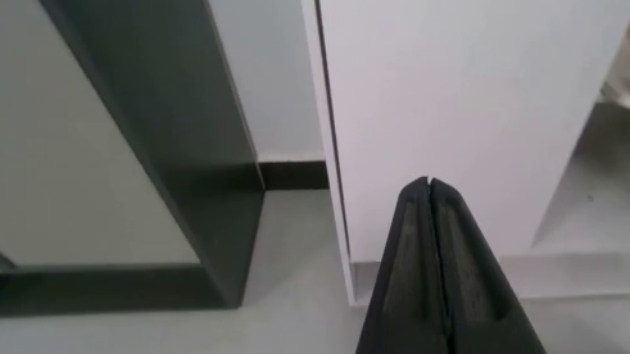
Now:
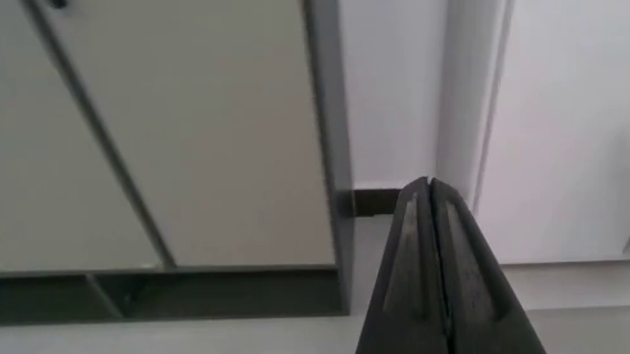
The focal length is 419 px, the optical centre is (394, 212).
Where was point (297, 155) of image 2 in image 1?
[103, 149]
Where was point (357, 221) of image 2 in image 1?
[268, 195]
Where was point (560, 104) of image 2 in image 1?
[417, 86]
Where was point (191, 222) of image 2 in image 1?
[9, 221]
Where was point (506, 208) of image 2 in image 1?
[381, 203]
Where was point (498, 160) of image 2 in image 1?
[356, 152]
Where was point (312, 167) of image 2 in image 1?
[128, 162]
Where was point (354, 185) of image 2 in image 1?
[258, 157]
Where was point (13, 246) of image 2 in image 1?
out of view
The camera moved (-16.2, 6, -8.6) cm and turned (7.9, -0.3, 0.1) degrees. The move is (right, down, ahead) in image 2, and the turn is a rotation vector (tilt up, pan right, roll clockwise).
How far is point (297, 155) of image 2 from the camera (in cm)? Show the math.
In image 1: (103, 149)
Lens distortion: small
Corrected for the turn = (103, 149) rotated by (-7.9, 0.3, -0.1) degrees = (109, 208)
Disparity in x = 109 - 297 = -188 px
Pixels from centre = 109 - 394 = -285 px
Depth = (focal length * move right - pixels from centre * move ahead) / disparity = (419 * (-16.2) - (-285) * (-8.6)) / (-188) = (-6787.8 - 2451) / (-188) = -9238.8 / (-188) = 49.1 cm
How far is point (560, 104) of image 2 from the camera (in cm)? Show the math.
In image 1: (417, 86)
Lens distortion: small
Corrected for the turn = (417, 86) rotated by (-7.9, 0.3, -0.1) degrees = (418, 147)
Disparity in x = 418 - 560 = -142 px
Pixels from centre = 418 - 394 = 24 px
Depth = (focal length * move right - pixels from centre * move ahead) / disparity = (419 * (-16.2) - 24 * (-8.6)) / (-142) = (-6787.8 - (-206.4)) / (-142) = -6581.4 / (-142) = 46.3 cm
